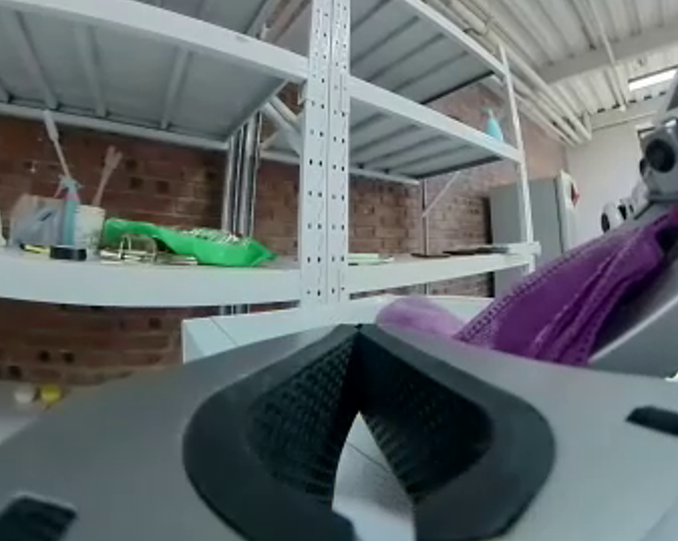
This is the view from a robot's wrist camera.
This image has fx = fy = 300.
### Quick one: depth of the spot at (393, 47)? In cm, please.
97.9 cm

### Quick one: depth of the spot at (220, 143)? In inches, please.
38.2 in

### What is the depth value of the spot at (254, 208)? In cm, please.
115.7 cm

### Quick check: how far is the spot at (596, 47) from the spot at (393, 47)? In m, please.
2.857 m

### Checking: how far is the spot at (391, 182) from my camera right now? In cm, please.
159.7 cm

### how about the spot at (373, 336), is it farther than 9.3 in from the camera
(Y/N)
N

